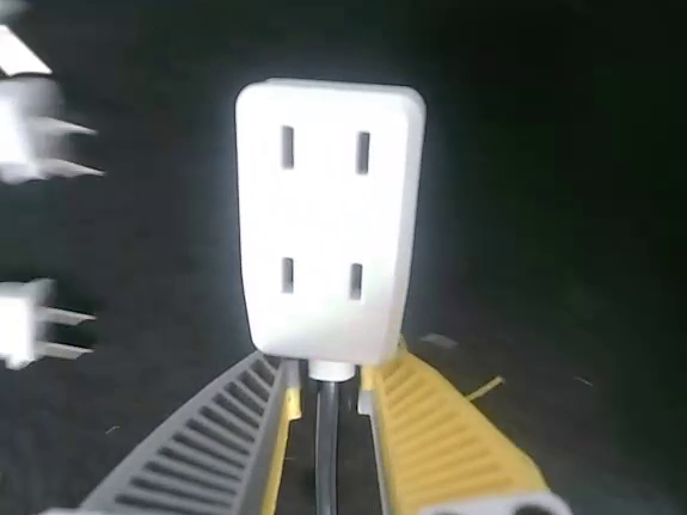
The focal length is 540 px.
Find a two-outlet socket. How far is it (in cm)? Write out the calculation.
Position in the image: (329, 216)
Opposite edges: (313, 360), (332, 82)
Apparent span = √((332 - 313)² + (360 - 82)²) = 279 px
True span ≈ 5.7 cm
Depth = focal length × true span / apparent span = 540 × 5.7 / 279 = 11.0 cm
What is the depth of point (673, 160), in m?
0.126
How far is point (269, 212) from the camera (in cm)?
10.8
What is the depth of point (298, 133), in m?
0.102
